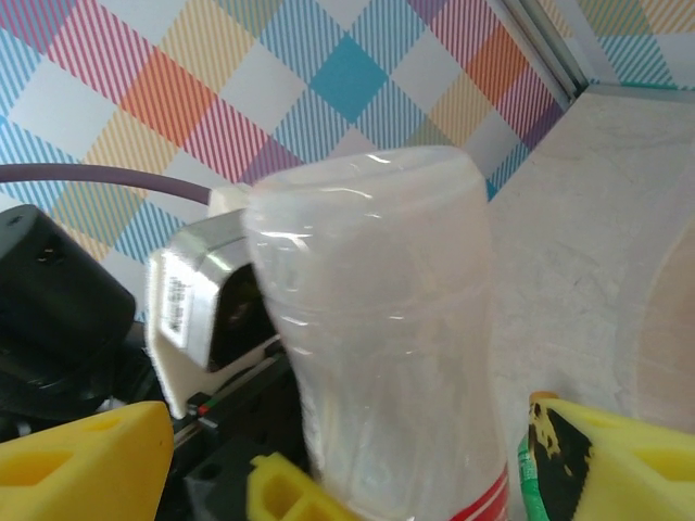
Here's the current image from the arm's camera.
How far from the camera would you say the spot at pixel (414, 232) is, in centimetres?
8.4
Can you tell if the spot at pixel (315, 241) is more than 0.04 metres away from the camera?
Yes.
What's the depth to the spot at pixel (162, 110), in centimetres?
54.5
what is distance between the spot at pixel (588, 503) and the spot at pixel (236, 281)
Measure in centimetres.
8.9
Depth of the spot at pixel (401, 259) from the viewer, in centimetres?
8.5
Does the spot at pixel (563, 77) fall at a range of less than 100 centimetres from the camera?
Yes.
